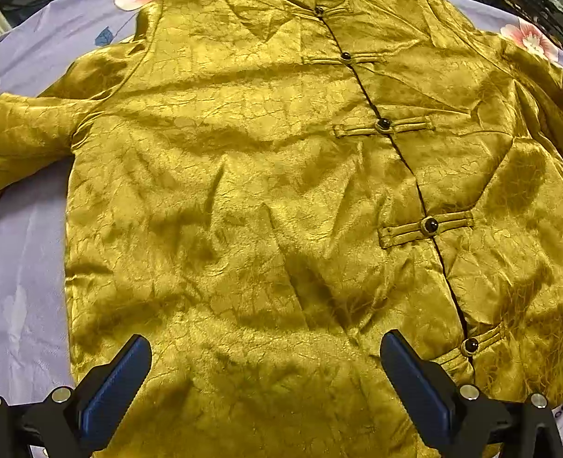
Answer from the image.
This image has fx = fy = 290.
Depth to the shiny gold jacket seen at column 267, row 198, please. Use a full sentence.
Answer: The z-distance from the camera to the shiny gold jacket seen at column 267, row 198 is 19.2 centimeters.
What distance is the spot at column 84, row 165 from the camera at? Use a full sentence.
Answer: The spot at column 84, row 165 is at a depth of 16.3 centimeters.
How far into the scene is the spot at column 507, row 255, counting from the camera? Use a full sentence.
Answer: From the viewpoint of this photo, the spot at column 507, row 255 is 18.9 centimeters away.
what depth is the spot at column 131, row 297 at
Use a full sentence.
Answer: Measured from the camera, the spot at column 131, row 297 is 16.1 centimeters away.
